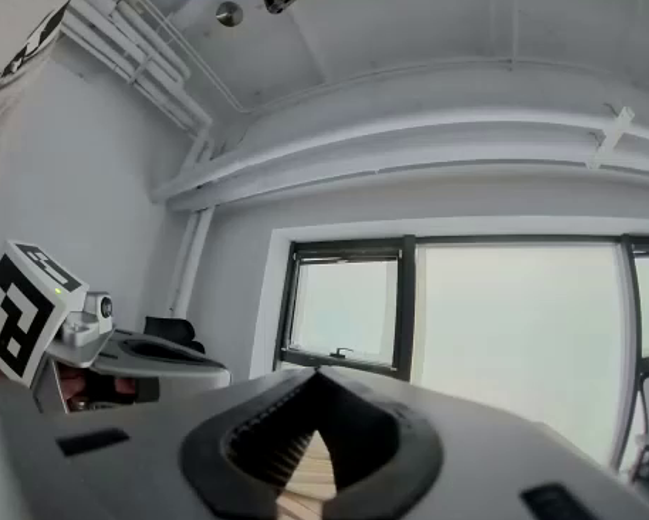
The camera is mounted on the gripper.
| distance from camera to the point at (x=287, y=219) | 1.5 m |
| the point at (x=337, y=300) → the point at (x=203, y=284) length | 1.1 m |
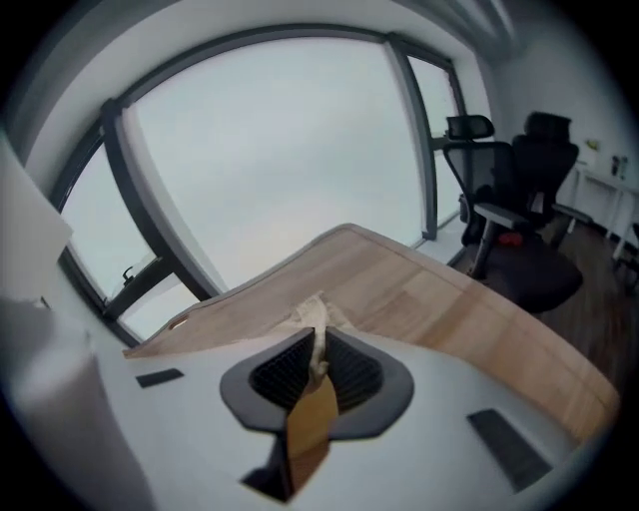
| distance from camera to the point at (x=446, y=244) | 1.1 m |
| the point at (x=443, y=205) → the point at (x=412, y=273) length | 1.4 m |
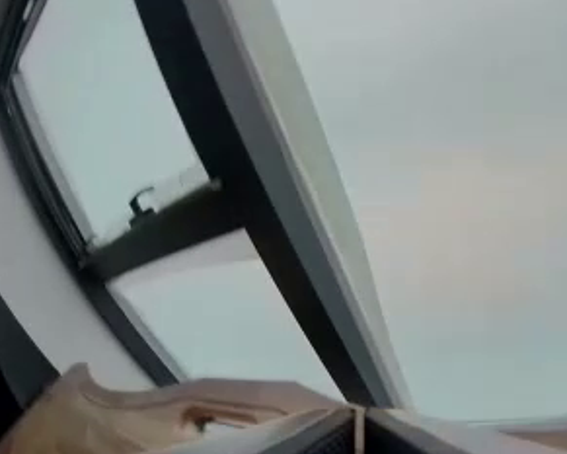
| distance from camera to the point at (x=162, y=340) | 1.1 m |
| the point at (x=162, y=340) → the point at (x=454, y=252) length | 1.1 m |
